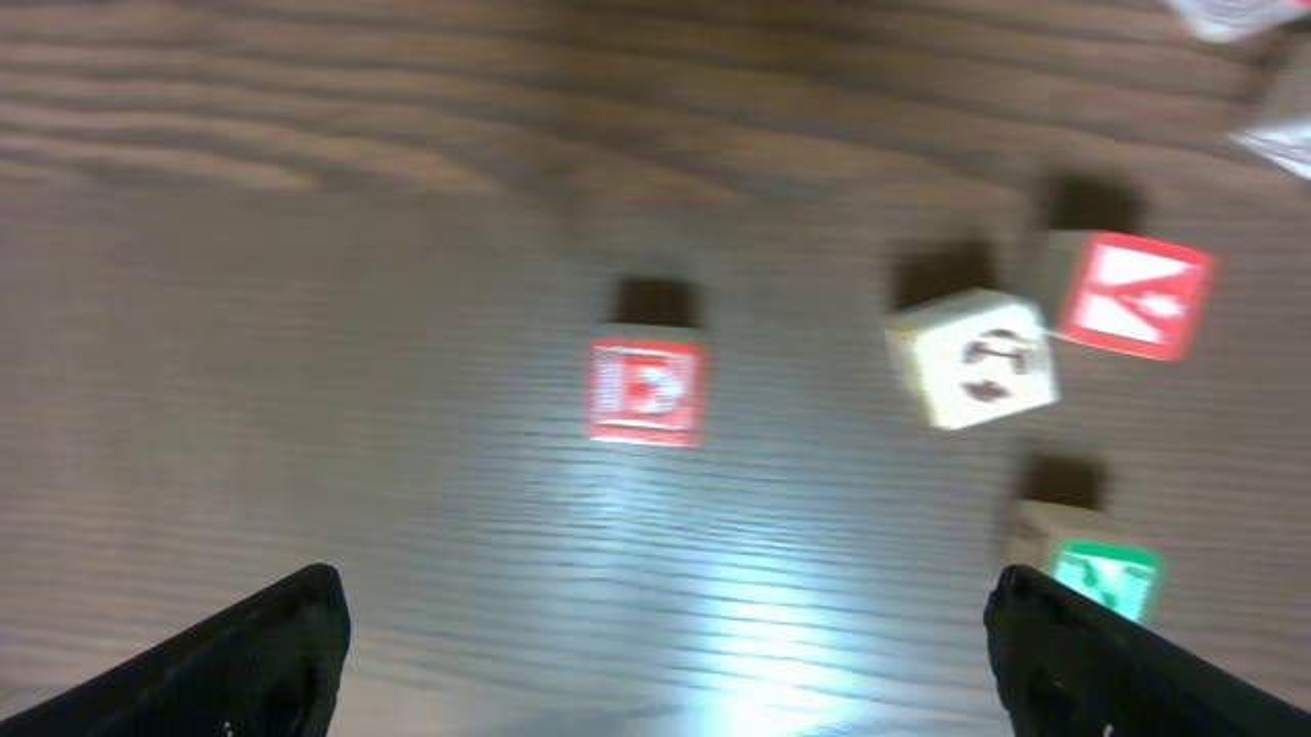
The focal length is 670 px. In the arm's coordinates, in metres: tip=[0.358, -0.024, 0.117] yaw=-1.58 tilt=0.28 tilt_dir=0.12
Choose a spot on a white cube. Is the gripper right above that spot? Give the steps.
White cube: pixel (1277, 134)
Where the gripper would land: (670, 427)
Gap right in the picture ≈ 0.167 m
Gap up in the picture ≈ 0.084 m
Picture right, in the arm's axes = (cos(yaw), sin(yaw)) = (cos(-1.58), sin(-1.58)) = (-0.009, -1.000)
Picture up, in the arm's axes = (-sin(yaw), cos(yaw)) = (1.000, -0.009)
Move = gap right · picture right + gap up · picture up = 0.167 · (-0.009, -1.000) + 0.084 · (1.000, -0.009) = (0.082, -0.168) m
New position = tip + move = (0.358, -0.024) + (0.082, -0.168) = (0.440, -0.192) m
Distance to move = √(0.082² + (-0.168)²) = 0.187 m
Lined up (within 0.02 m)? 0.187 ≥ 0.02, so no
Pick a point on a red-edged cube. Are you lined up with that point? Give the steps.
Red-edged cube: pixel (648, 361)
Where the gripper would land: (670, 427)
Gap right in the picture ≈ -0.006 m
Gap up in the picture ≈ 0.019 m
Picture right, in the arm's axes = (cos(yaw), sin(yaw)) = (cos(-1.58), sin(-1.58)) = (-0.009, -1.000)
Picture up, in the arm's axes = (-sin(yaw), cos(yaw)) = (1.000, -0.009)
Move = gap right · picture right + gap up · picture up = -0.006 · (-0.009, -1.000) + 0.019 · (1.000, -0.009) = (0.019, 0.006) m
New position = tip + move = (0.358, -0.024) + (0.019, 0.006) = (0.377, -0.018) m
Distance to move = √(0.019² + 0.006²) = 0.01992 m
Lined up (within 0.02 m)? 0.01992 < 0.02, so yes
